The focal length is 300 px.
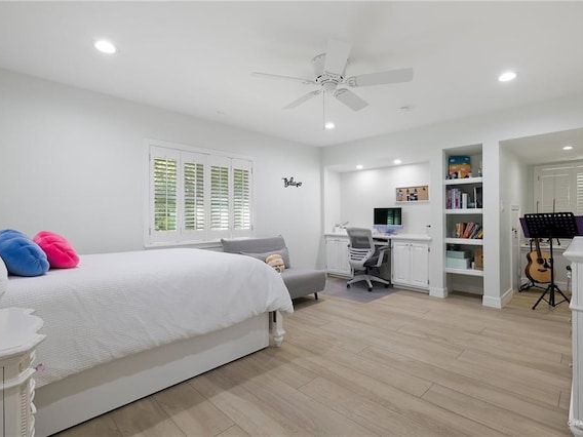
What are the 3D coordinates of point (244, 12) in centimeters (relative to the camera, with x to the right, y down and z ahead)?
(-31, -140, 204)

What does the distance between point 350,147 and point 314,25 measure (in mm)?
3493

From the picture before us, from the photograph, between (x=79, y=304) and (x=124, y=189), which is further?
(x=124, y=189)

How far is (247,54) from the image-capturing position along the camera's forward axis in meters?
2.56

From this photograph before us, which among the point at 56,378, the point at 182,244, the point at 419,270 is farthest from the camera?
the point at 419,270

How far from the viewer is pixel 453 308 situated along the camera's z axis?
390cm

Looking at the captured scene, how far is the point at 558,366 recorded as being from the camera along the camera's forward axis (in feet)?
7.57

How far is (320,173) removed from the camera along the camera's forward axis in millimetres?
6051

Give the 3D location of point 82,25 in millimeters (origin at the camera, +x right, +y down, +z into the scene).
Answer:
(-1495, -1387, 2185)

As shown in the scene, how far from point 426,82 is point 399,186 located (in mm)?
2664

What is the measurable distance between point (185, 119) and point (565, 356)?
15.6 feet

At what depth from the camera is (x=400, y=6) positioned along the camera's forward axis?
1951 millimetres

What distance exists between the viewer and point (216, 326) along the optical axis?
2257 millimetres

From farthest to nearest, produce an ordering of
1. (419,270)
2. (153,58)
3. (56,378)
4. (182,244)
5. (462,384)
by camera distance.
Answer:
(419,270)
(182,244)
(153,58)
(462,384)
(56,378)

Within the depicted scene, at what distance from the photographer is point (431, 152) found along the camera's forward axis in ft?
14.7

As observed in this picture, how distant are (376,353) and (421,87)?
8.90 ft

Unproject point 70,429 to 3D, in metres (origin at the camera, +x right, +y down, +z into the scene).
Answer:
(-1.24, 1.18, 1.71)

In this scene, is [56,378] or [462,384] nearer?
[56,378]

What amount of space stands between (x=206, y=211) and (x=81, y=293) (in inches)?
102

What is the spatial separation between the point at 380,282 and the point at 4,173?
198 inches

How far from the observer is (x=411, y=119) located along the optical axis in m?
4.23

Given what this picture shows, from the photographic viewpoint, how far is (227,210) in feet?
14.7

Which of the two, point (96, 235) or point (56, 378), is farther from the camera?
point (96, 235)
